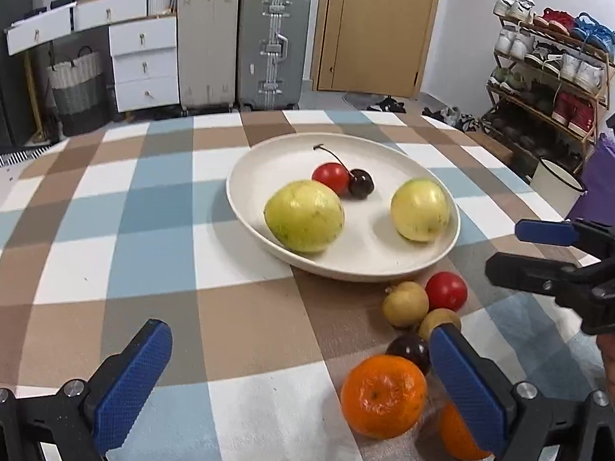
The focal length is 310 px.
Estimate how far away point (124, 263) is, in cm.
25.5
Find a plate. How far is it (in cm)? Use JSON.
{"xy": [370, 250], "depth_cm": 29.5}
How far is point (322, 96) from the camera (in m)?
2.807
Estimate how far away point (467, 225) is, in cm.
35.1
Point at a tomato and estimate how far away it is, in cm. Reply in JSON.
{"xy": [334, 176], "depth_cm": 32.3}
